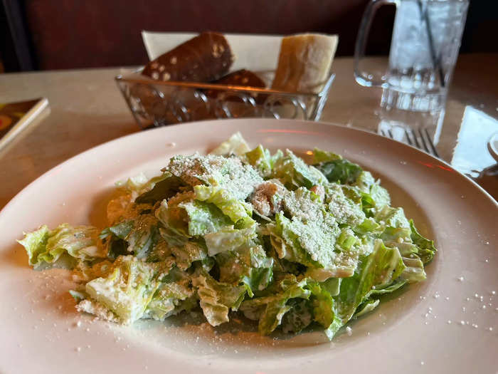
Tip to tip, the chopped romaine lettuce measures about 23.9cm.
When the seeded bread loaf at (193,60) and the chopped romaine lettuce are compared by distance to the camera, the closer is the chopped romaine lettuce.
